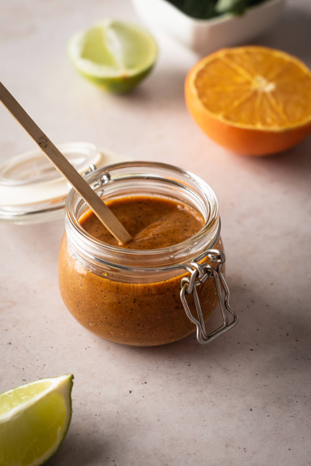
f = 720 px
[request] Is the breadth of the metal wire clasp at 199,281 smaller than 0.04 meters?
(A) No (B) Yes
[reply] B
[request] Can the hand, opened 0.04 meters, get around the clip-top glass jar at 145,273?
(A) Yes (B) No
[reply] B
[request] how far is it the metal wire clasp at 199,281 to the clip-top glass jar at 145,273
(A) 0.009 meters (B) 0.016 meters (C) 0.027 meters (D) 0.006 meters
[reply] C
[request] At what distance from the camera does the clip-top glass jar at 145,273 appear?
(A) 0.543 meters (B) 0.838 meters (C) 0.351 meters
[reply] C
